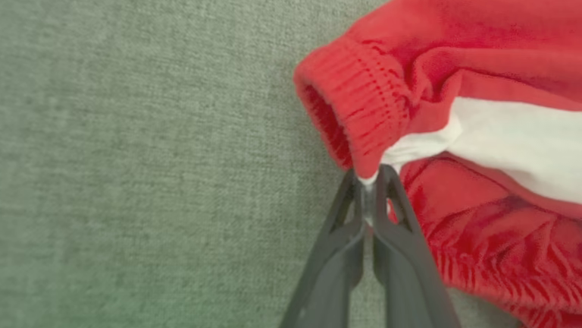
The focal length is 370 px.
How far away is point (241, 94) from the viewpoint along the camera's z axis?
0.119 metres

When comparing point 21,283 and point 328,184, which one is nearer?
point 21,283

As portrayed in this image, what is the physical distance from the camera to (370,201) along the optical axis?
0.090m

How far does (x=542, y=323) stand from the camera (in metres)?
0.107

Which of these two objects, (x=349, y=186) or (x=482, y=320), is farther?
(x=482, y=320)

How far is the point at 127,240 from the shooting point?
0.104 meters

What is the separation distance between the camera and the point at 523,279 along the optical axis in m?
0.104

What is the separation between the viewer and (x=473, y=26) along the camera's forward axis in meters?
0.117

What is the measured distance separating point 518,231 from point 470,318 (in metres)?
0.037

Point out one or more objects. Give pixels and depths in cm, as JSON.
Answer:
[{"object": "waistband", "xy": [352, 98], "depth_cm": 9.3}]

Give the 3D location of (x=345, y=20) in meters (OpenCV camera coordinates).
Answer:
(0.021, -0.054, 0.137)

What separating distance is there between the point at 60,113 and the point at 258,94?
0.052 metres

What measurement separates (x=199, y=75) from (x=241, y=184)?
35mm

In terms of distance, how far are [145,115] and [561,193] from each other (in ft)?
0.426

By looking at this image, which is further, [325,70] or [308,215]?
[308,215]

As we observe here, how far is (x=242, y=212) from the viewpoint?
0.111m

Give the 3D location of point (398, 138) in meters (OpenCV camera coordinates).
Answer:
(0.031, -0.007, 0.101)

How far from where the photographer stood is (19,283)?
9.7 cm
